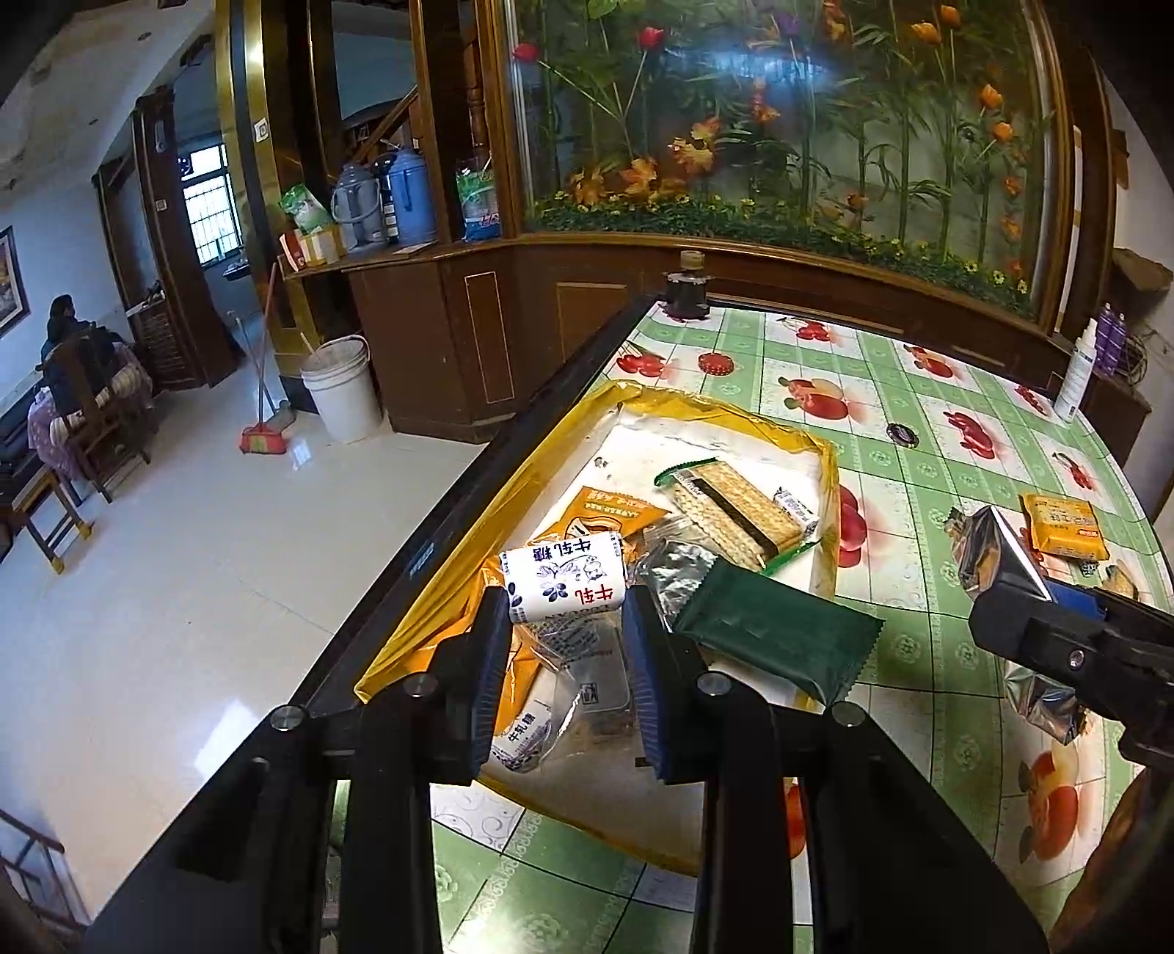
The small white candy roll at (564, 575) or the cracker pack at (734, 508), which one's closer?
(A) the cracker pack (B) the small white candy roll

(B)

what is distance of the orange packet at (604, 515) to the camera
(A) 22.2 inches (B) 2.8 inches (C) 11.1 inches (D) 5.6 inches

(C)

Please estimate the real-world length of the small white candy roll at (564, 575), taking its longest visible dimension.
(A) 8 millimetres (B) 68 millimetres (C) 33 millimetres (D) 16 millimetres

(C)

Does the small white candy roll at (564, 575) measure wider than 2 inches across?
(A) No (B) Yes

(A)

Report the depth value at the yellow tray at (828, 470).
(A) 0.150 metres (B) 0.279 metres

(B)

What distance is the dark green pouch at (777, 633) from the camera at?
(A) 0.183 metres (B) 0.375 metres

(A)

